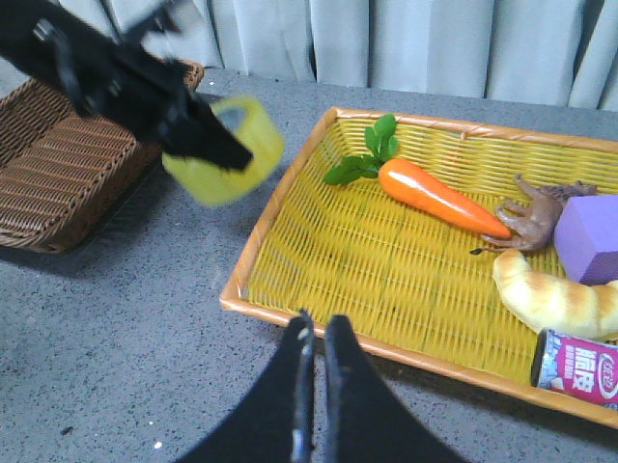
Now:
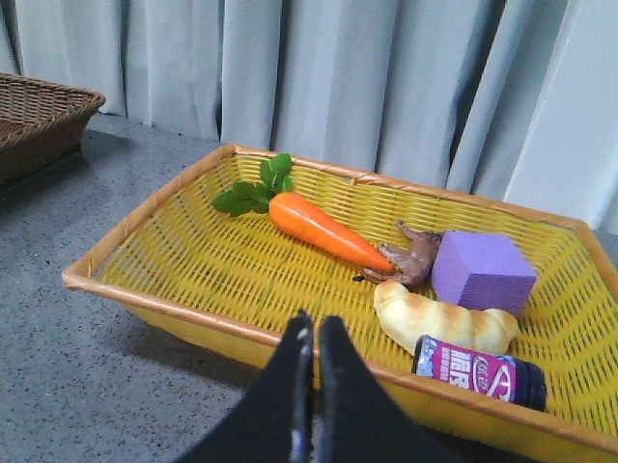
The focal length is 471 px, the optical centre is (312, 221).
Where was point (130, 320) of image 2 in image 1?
hidden
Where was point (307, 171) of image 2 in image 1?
[413, 129]
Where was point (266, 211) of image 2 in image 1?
[375, 177]
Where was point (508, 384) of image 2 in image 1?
out of view
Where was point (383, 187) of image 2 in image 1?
[498, 139]
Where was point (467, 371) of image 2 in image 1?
[592, 370]
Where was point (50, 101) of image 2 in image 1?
hidden
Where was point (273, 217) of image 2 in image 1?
[384, 186]
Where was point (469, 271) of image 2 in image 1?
[595, 249]
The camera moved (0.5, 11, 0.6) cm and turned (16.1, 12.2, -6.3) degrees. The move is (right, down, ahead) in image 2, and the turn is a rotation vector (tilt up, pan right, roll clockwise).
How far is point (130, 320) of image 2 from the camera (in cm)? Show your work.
Same point in image 1: hidden, so can't triangulate
Estimated depth ≈ 37.4 cm
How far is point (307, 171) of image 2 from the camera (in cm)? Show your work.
Same point in image 1: (413, 129)
Lens distortion: small
Without the rotation = (413, 129) rotated by (-16.1, -12.2, 6.3) degrees = (312, 269)
Parallax in y = 269 − 171 = 98 px
Pixels from centre = 269 − 221 = 48 px
Depth = (focal length × move down − pixels from centre × move ahead) ÷ parallax = (471 × 11 − 48 × 0.6) ÷ 98 = (5181 − 28.8) ÷ 98 = 5152.2 ÷ 98 = 52.6 cm
